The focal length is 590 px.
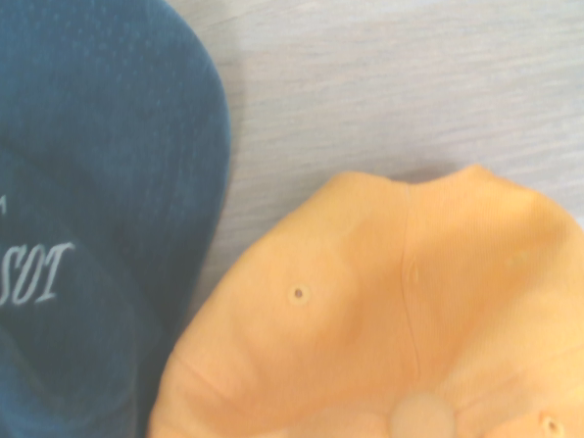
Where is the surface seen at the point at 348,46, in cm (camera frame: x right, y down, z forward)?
(2.4, -7.3, 25.0)

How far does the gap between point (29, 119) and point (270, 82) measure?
0.09 metres

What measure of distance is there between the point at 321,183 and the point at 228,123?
0.152 ft

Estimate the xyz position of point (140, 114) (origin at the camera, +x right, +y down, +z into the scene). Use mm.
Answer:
(-56, -39, 221)

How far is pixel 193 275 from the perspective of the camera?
9.40 inches

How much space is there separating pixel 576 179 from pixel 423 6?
0.10 m

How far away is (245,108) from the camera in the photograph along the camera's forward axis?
0.814 ft

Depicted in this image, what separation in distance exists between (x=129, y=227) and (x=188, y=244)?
0.02m

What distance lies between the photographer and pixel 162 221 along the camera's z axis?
0.754ft

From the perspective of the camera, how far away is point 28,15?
0.709 ft

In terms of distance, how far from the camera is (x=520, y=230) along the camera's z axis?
0.20 m

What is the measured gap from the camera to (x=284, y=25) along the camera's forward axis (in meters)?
0.25

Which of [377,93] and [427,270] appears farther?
[377,93]

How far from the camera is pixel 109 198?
0.728 ft

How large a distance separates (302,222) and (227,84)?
0.08 metres

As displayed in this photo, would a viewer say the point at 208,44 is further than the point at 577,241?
Yes

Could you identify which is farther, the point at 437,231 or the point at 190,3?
the point at 190,3

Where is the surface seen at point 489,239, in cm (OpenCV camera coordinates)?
(6.5, 0.7, 19.9)

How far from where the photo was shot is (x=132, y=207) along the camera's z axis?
0.23 metres

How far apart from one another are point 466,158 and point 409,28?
0.06 meters

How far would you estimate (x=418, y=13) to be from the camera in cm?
25.1
